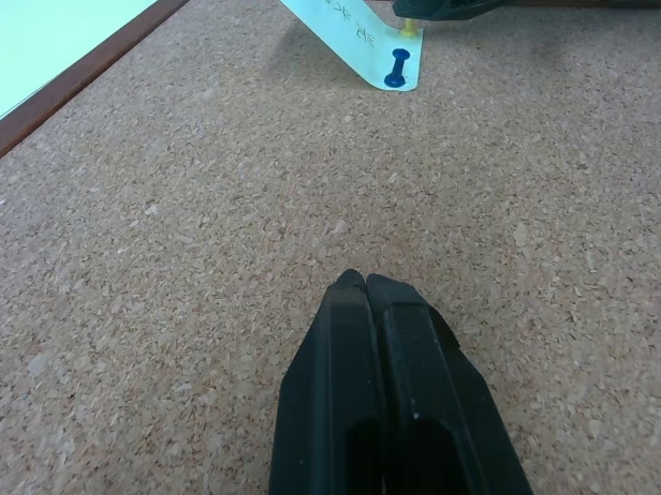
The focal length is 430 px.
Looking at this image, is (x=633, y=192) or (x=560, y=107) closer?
(x=633, y=192)

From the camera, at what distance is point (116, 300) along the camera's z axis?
0.11 metres

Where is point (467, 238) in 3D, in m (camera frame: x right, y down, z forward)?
(0.037, -0.002, 0.115)

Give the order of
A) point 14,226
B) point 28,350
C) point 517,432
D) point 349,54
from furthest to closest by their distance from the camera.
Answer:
point 349,54
point 14,226
point 28,350
point 517,432

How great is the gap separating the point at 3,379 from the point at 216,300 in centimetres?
5.5

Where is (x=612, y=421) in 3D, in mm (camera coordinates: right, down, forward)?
(56, 35, 83)

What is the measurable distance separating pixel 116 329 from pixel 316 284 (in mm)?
53

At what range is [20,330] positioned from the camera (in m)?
0.11

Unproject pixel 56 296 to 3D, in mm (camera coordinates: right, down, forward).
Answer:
(-77, 14, 116)

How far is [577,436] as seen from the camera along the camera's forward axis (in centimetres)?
8.2

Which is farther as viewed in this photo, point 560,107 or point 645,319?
point 560,107

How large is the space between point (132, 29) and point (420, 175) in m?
0.18

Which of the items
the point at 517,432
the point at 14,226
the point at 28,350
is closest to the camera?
the point at 517,432

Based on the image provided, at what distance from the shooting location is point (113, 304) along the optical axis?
113mm

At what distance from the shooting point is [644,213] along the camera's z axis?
114 millimetres

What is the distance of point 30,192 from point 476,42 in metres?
0.18

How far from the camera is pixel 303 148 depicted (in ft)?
0.48

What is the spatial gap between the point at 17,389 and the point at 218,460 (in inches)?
2.17

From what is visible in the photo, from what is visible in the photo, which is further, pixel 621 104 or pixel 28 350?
pixel 621 104

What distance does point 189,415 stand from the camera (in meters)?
0.09

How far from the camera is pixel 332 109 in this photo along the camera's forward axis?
15.9 cm

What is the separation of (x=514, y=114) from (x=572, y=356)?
0.294 feet

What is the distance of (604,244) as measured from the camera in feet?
0.36
